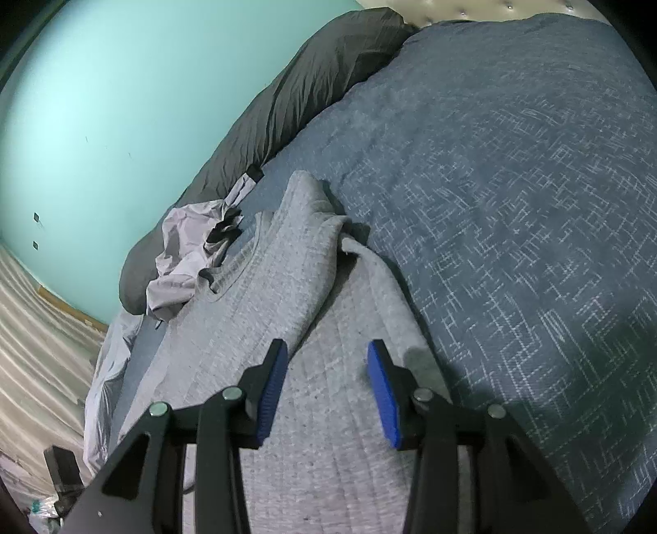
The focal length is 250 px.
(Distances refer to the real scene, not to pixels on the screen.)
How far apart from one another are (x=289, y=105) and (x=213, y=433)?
0.866 meters

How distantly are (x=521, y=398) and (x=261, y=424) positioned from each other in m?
0.113

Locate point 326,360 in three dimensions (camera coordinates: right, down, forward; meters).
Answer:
(0.000, 0.057, 0.177)

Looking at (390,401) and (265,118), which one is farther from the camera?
(265,118)

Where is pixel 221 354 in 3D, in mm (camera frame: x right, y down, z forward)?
(-131, 93, 289)

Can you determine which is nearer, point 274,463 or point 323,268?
point 274,463

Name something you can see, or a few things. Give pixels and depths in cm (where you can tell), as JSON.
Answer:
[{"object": "crumpled pale garment", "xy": [181, 255]}, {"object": "teal wall", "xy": [103, 103]}, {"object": "long dark pillow", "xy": [288, 103], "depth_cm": 66.4}, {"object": "sweater", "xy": [267, 279], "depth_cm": 29.3}]

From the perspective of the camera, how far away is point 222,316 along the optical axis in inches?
13.57

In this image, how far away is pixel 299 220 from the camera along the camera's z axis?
0.938 feet

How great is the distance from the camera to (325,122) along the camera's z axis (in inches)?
23.78

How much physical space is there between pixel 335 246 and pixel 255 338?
125 millimetres

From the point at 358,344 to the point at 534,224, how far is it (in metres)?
0.143

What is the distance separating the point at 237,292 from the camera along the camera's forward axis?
1.133 ft

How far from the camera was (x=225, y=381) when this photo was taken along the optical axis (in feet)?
0.833

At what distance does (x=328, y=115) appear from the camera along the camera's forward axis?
63.2cm

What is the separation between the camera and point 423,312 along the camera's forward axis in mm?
153

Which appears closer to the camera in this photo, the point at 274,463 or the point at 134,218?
the point at 274,463

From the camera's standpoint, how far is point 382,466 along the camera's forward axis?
0.344 feet
